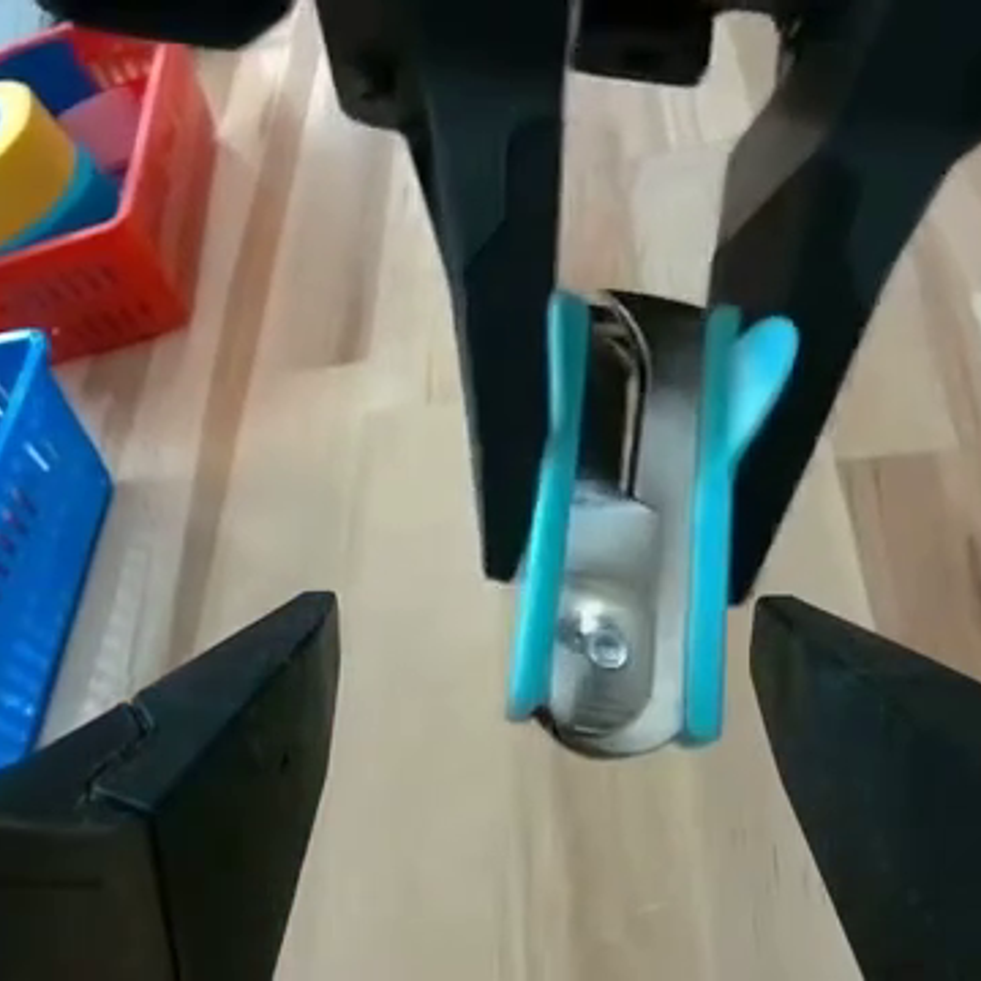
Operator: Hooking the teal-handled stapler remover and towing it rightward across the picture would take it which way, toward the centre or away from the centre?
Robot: away from the centre
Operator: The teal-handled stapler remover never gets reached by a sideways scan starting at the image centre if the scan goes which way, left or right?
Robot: left
